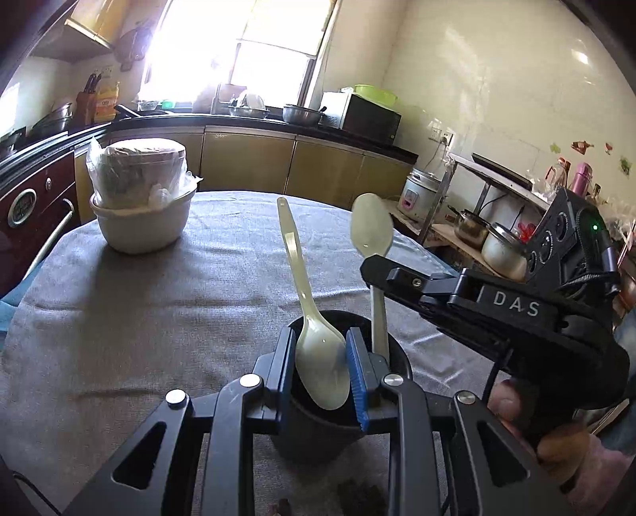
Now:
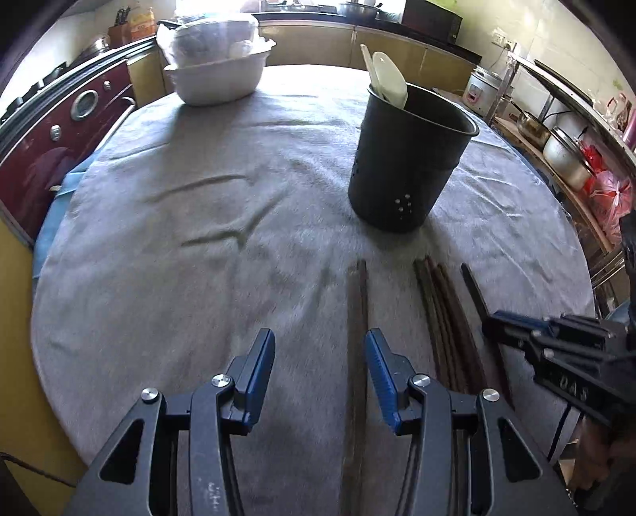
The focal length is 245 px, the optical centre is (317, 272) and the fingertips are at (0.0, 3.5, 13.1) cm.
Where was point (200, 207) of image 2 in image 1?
[120, 424]
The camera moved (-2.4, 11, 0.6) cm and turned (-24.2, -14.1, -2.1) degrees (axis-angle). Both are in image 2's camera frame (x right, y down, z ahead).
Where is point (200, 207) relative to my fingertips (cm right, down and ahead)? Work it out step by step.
Match in image 1: (120, 424)
Lens distortion: too large to triangulate
Depth ≈ 18.8 cm
Right of the camera ≈ -10.0 cm
Down from the camera ≈ -5.6 cm
Offset = (right, down, depth) − fingertips = (-10.0, -5.6, 18.8) − (0.0, 3.5, 13.1) = (-10.0, -9.1, 5.7) cm
Between the fingers? no
